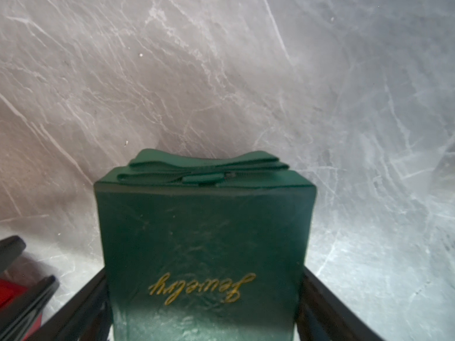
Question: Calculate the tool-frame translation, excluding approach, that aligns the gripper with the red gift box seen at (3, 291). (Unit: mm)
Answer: left by 142 millimetres; down by 52 millimetres

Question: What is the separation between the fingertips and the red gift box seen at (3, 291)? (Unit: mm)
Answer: 153 millimetres

